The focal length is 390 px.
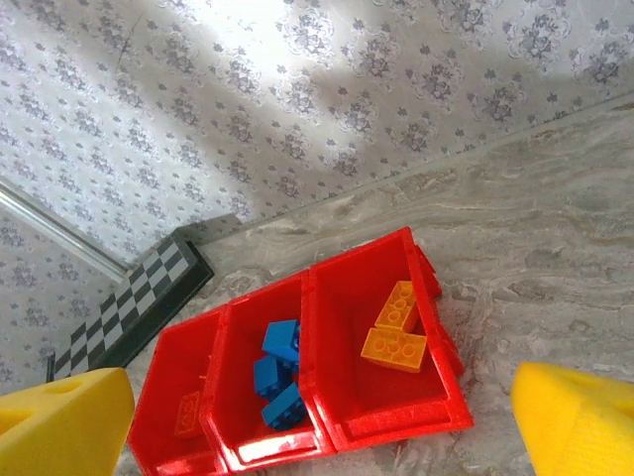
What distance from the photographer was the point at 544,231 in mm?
392

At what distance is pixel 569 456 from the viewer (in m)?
0.074

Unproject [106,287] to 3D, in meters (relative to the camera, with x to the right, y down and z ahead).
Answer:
(-0.516, 0.118, 0.935)

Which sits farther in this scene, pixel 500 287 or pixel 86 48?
pixel 86 48

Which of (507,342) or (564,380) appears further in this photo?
(507,342)

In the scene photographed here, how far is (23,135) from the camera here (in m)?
0.684

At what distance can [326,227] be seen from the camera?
600mm

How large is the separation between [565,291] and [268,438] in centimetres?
30.4

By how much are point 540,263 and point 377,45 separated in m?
0.313

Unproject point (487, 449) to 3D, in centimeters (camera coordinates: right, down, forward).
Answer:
(13.4, 16.7, 30.3)

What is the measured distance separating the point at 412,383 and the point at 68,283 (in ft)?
2.693

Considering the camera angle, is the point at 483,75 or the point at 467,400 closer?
the point at 467,400

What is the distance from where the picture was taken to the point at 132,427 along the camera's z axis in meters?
0.433

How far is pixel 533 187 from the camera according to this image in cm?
43.3

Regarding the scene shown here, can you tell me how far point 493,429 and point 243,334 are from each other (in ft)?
0.923

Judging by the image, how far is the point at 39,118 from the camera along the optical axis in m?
0.648

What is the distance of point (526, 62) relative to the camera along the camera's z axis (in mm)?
457

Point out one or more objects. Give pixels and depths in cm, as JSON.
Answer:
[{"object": "containers", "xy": [396, 436], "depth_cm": 31.5}, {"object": "orange brick", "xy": [188, 412], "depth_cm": 47.9}]
